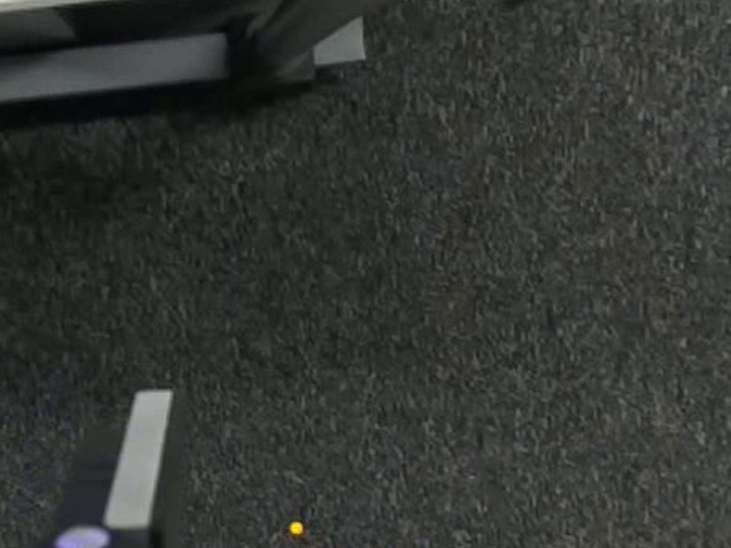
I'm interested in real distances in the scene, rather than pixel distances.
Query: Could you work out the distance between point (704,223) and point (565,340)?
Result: 192 mm.
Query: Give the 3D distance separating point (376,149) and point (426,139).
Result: 53 mm.
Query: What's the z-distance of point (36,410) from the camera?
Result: 1112 mm.
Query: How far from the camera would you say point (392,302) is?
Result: 1163 mm.
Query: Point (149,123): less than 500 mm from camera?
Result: No.
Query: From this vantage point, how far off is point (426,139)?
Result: 1148 mm.
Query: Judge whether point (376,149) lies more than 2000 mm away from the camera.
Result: No.
